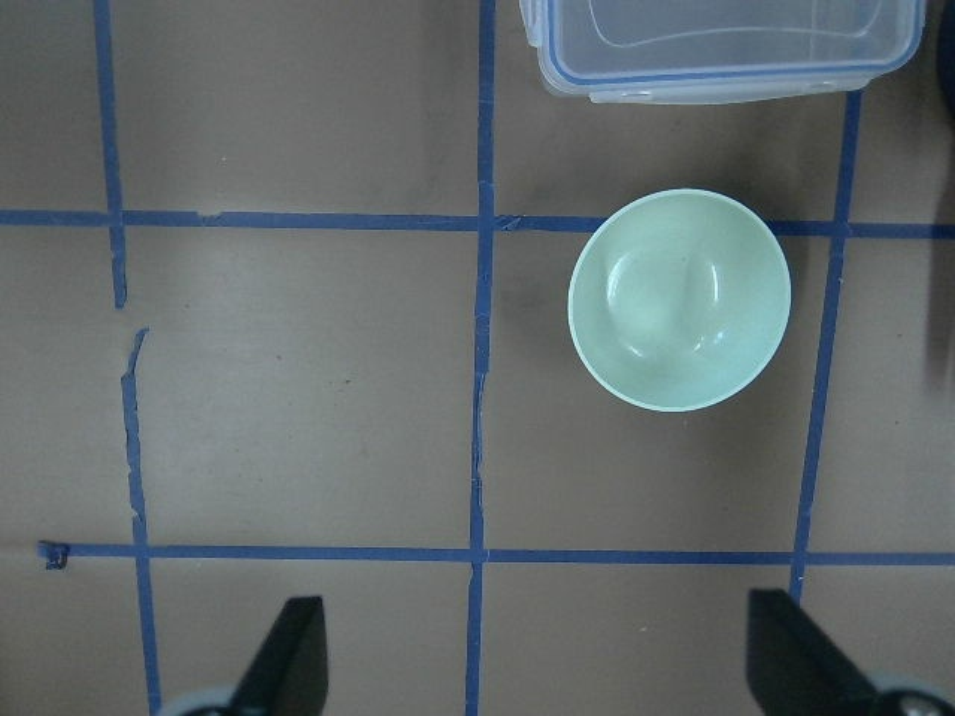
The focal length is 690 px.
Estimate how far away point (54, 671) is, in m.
0.53
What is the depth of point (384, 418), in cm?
48.8
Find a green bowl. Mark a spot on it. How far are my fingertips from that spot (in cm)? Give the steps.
Where the fingertips would meet: at (531, 607), depth ≈ 16.0 cm
Green bowl: at (678, 302), depth ≈ 47.0 cm
Forward = object depth − fingertip depth = 47.0 − 16.0 = 31.0 cm
Right of the fingertips ≈ 12.2 cm
Down from the fingertips ≈ -9.6 cm
Distance = √(forward² + right² + down²) = √(31.0² + 12.2² + (-9.6)²) = 34.7 cm
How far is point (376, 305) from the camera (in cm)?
47.2
